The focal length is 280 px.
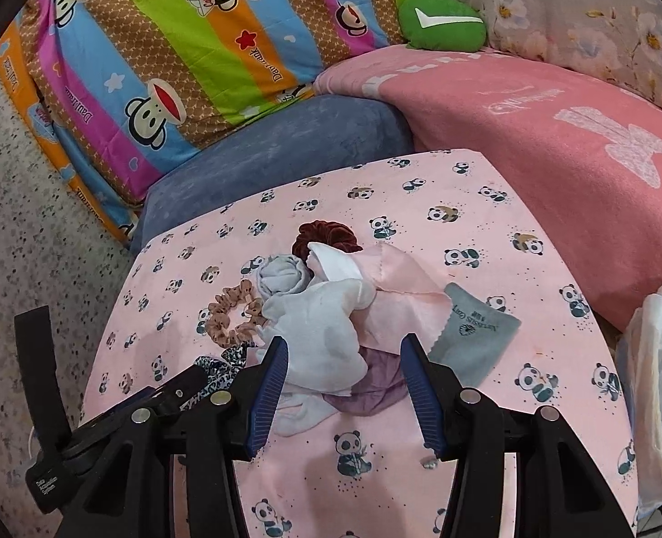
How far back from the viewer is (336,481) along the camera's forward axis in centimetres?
15.7

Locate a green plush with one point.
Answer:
(442,22)

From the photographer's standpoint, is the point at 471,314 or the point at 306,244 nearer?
the point at 471,314

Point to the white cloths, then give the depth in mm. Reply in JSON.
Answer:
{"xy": [318, 328], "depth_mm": 159}

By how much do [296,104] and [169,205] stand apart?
0.56 meters

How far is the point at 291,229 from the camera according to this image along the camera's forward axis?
347 millimetres

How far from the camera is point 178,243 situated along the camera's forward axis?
0.45 meters

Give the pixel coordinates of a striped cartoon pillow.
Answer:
(169, 61)

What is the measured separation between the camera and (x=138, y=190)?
2.396ft

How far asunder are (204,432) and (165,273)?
0.41 m

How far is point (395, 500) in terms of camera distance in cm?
13.6

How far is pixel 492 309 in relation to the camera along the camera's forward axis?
7.78 inches

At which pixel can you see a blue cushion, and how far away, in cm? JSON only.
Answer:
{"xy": [273, 152], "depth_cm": 59.1}

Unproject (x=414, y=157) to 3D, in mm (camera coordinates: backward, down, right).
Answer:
(-385, -168, 123)

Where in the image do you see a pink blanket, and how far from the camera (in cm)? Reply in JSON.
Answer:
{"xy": [546, 152], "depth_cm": 28.6}

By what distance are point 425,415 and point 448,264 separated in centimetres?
19.1

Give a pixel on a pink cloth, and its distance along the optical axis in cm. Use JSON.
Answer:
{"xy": [397, 283], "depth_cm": 17.5}

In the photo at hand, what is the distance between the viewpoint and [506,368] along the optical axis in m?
0.17

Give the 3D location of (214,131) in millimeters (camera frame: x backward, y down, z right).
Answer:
(-769, -439, -376)

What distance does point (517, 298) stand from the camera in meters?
0.20

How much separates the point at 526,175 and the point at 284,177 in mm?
467

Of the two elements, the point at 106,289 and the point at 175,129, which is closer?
the point at 106,289

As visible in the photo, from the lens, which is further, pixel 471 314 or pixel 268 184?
pixel 268 184
